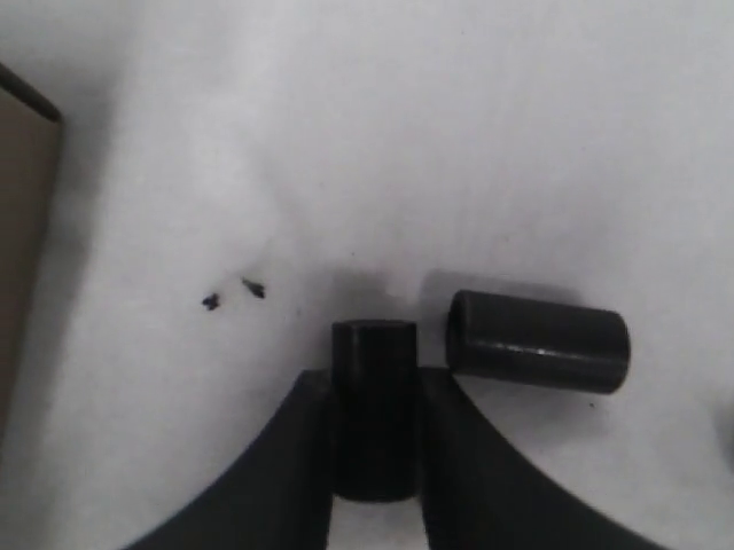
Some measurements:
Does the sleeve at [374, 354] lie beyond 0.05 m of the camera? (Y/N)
Y
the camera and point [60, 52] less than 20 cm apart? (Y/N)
Y
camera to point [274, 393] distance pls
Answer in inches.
4.8
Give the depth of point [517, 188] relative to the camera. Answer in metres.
0.131
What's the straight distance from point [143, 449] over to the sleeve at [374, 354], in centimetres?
5.4
